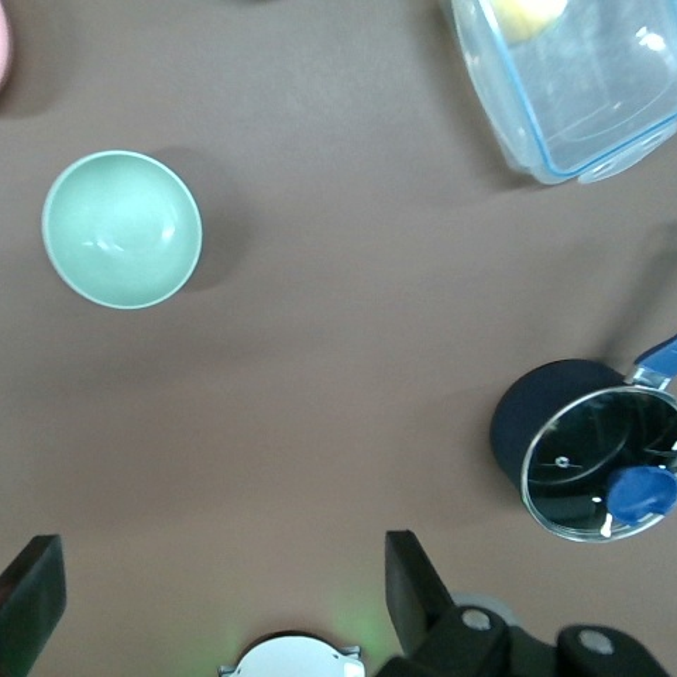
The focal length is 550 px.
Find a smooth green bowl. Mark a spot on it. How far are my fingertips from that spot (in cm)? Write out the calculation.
Where the fingertips would meet: pixel (227, 539), depth ≈ 16.4 cm
Smooth green bowl: pixel (122, 227), depth ≈ 51.3 cm
Ahead = object depth - fingertip depth = 51.3 - 16.4 = 34.9 cm
Right of the fingertips ≈ -12.2 cm
Down from the fingertips ≈ -16.6 cm
Distance = sqrt(ahead^2 + right^2 + down^2) = sqrt(34.9^2 + (-12.2)^2 + (-16.6)^2) = 40.5 cm
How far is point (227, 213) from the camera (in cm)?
51.9
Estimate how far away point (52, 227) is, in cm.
48.2
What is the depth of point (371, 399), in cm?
58.7
